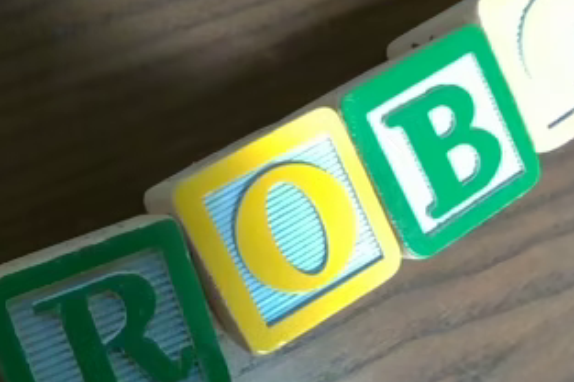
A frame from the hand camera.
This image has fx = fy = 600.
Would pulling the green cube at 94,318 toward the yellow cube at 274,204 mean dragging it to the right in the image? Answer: yes
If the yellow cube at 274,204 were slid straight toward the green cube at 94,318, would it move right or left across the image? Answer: left
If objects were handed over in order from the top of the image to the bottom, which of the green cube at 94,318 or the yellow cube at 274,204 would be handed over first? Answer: the yellow cube
